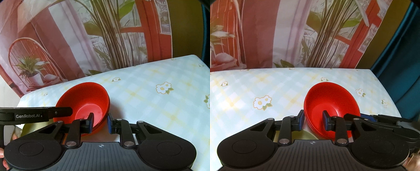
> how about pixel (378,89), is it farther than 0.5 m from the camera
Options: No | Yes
No
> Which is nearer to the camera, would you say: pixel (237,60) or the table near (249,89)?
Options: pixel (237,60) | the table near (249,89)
the table near (249,89)
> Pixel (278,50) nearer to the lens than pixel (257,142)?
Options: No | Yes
No
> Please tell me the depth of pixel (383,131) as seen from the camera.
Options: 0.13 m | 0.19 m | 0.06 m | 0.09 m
0.06 m
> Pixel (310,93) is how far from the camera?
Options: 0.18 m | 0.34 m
0.18 m
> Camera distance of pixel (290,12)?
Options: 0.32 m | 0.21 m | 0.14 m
0.21 m
